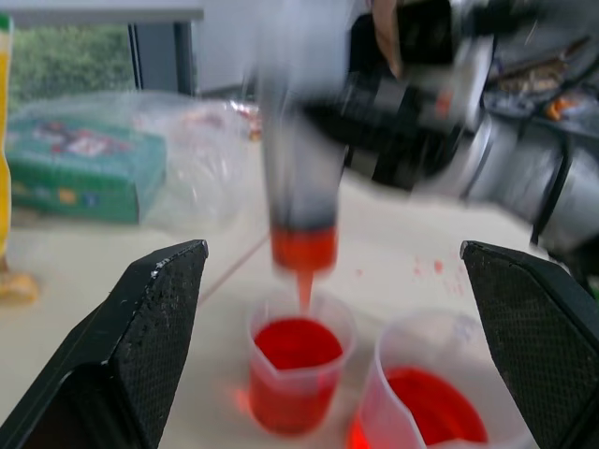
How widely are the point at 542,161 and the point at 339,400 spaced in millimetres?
226

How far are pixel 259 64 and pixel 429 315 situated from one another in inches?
7.46

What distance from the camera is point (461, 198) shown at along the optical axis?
237 mm

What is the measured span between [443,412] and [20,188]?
1.508 ft

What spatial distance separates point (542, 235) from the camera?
9.48 inches

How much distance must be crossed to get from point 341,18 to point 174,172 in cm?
38.9

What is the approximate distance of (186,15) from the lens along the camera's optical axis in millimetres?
921

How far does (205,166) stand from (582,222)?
0.416m

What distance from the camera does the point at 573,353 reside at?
61 mm

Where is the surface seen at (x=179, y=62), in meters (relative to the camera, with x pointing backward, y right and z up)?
(-0.991, -0.312, 0.446)

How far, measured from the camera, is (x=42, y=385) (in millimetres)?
54

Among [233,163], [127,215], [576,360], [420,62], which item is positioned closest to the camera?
[576,360]

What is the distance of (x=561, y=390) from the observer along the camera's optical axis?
64 mm

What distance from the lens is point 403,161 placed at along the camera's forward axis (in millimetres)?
183

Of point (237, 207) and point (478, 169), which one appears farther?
point (237, 207)

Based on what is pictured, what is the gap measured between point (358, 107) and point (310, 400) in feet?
0.608

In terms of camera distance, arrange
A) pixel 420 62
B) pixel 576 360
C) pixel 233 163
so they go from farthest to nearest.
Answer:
1. pixel 233 163
2. pixel 420 62
3. pixel 576 360

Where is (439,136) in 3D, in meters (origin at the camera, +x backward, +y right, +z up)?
(-0.175, 0.068, 0.044)

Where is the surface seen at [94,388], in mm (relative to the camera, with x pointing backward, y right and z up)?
(-56, -31, -25)

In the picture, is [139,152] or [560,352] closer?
[560,352]

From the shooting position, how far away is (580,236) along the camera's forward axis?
0.767 feet

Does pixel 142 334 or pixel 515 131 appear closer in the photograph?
pixel 142 334

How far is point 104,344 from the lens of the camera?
2.27 inches
